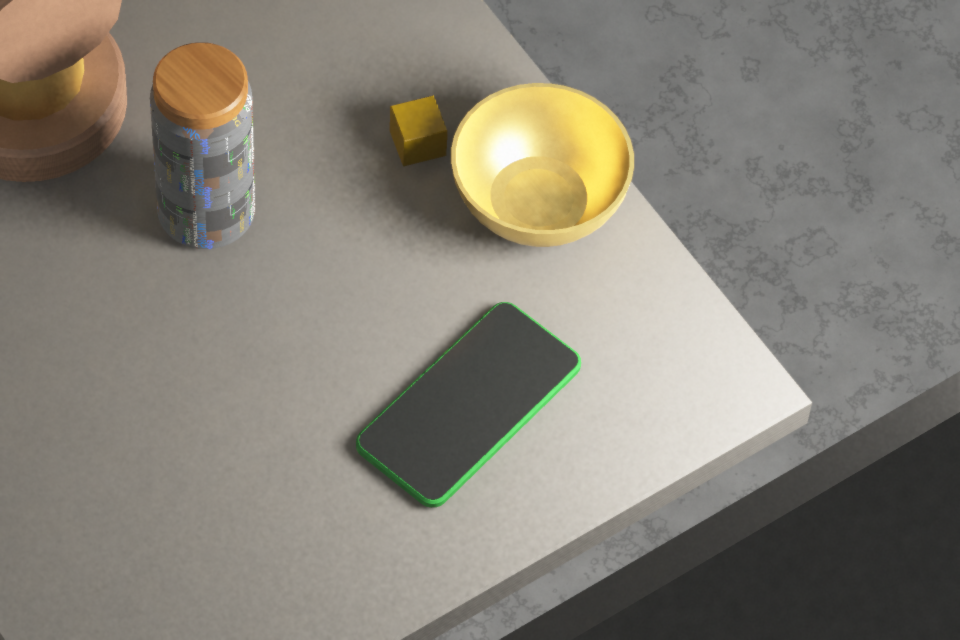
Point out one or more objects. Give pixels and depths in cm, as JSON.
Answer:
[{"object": "phone", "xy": [468, 404], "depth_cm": 222.0}, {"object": "block", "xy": [418, 130], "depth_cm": 230.3}]

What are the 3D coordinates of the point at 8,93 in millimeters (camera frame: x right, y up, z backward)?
(-304, 146, -2264)

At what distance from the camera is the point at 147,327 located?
88.58 inches

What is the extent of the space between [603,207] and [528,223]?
0.051m

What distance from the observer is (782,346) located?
3.212 m

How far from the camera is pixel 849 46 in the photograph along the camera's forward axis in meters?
3.396

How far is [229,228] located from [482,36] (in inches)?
9.55

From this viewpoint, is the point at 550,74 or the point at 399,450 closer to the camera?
the point at 399,450

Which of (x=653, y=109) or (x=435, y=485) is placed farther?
(x=653, y=109)

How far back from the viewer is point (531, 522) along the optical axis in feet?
7.172

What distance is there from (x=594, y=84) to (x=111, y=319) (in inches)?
46.56

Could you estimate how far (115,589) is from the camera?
2150 mm

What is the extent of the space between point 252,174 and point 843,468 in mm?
555

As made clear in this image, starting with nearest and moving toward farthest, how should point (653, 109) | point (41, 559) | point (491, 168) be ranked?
point (41, 559) → point (491, 168) → point (653, 109)

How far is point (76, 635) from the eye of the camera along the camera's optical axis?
2.132m

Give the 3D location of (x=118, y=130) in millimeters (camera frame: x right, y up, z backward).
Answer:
(-240, 126, -2324)

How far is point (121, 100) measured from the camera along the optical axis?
231.0cm

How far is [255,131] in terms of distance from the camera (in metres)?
2.334
